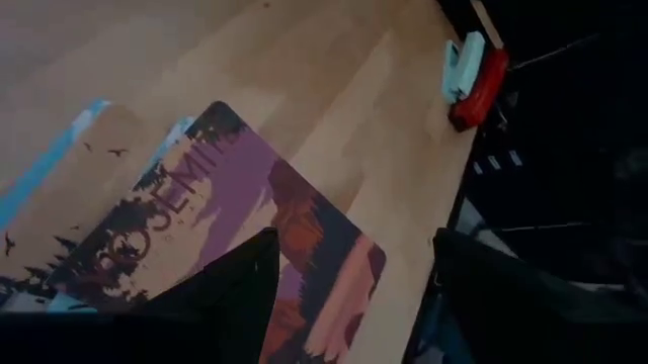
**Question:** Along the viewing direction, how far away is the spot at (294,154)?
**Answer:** 12.8 inches

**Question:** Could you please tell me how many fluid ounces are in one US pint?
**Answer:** 16 fluid ounces

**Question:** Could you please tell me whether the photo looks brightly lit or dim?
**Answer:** Dim, with dark areas

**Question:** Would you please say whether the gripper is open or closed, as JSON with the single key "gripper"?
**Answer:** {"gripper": "open"}

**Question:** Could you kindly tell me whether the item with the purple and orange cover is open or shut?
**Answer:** Shut

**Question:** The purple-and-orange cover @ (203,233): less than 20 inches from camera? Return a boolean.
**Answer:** True

